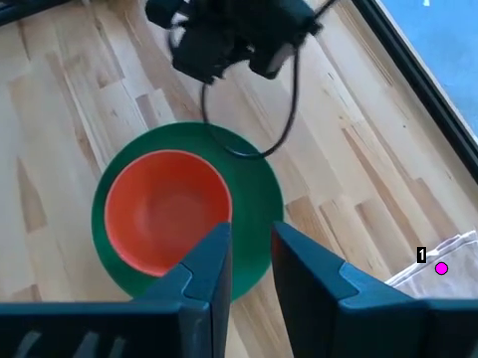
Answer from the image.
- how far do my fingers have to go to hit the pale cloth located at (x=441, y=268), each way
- 28.4 centimetres to the right, then 21.0 centimetres down, then 27.1 centimetres forward.
